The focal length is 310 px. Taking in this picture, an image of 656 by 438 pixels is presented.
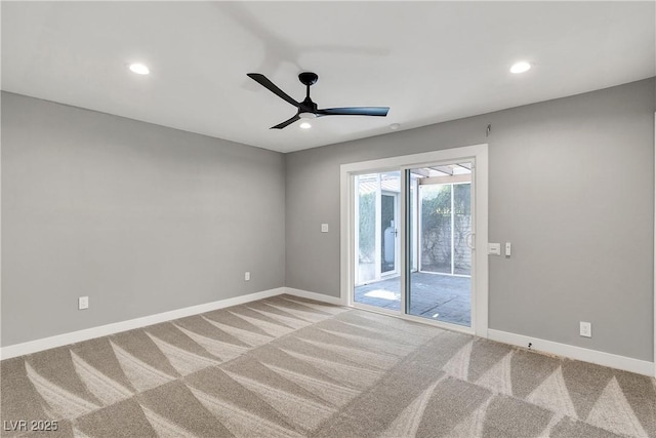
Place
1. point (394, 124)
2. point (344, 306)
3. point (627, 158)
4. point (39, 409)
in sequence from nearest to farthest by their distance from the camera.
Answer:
point (39, 409) → point (627, 158) → point (394, 124) → point (344, 306)

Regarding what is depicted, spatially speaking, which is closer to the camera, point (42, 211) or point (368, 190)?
point (42, 211)

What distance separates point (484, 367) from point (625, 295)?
55.6 inches

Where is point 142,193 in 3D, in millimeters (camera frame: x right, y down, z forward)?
(-2332, -323, 3943)

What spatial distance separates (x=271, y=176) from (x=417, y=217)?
2.64m

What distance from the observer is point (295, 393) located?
2.42 m

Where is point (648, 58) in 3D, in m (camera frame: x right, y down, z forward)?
(2.45, -1.22, 2.39)

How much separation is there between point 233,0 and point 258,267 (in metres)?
4.10

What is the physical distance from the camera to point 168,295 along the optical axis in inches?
164

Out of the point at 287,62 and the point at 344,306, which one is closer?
the point at 287,62

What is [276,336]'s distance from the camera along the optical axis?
3.56 m

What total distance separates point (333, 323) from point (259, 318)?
101 centimetres

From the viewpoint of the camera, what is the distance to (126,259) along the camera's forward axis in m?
3.78

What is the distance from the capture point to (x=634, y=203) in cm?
277

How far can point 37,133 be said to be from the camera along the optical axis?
3174 millimetres

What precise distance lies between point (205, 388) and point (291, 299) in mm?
2800

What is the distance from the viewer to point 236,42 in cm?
220

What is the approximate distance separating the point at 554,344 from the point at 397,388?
182 centimetres

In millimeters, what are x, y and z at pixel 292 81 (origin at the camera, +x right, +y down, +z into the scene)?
(-316, -1227, 2795)

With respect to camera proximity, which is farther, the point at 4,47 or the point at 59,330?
the point at 59,330

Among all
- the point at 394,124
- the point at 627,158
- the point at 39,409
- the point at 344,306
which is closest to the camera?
the point at 39,409

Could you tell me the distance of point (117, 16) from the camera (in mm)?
1914

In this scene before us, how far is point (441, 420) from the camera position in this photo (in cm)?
211
